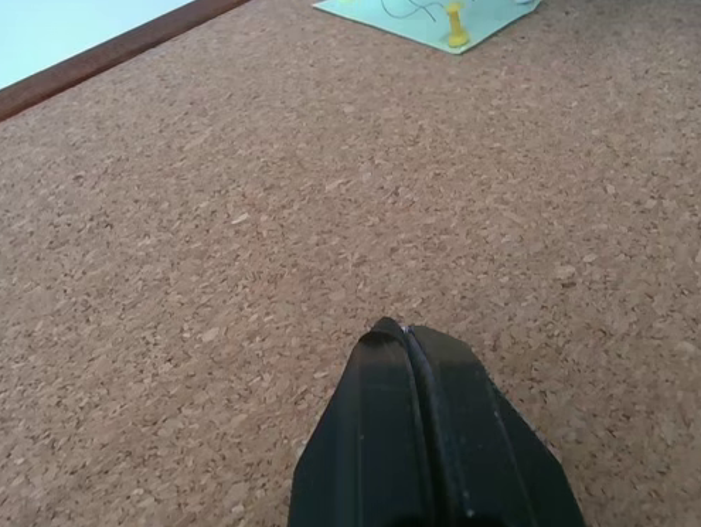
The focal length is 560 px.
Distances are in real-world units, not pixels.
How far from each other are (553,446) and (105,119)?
0.168 meters

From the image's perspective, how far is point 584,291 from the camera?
0.112 meters

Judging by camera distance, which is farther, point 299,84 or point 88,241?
point 299,84

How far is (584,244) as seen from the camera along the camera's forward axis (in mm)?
121

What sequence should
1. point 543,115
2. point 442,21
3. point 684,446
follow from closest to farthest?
point 684,446 → point 543,115 → point 442,21

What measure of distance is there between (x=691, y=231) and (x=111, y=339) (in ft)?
0.419

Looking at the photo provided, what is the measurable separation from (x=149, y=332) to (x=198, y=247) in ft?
0.085

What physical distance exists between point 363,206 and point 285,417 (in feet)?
0.192

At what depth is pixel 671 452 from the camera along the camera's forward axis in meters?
0.088

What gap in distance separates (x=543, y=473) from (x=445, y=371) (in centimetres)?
2.0

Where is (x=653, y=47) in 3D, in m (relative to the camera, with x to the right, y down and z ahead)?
(0.094, -0.067, 0.175)

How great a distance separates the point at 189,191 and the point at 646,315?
114 mm

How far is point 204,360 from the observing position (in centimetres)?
11.2

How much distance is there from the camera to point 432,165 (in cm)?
14.7

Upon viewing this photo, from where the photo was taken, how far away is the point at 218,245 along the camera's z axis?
135mm

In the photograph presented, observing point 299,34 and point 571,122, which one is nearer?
point 571,122

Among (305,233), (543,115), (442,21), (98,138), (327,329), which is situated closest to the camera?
(327,329)

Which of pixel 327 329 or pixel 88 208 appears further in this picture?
pixel 88 208

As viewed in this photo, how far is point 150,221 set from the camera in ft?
0.474

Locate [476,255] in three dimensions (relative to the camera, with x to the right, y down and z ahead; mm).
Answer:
(28, -2, 122)

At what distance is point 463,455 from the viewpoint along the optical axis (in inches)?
2.46

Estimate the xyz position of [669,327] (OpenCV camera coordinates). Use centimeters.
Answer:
(6.1, 1.2, 10.4)

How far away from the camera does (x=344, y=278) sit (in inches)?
4.82
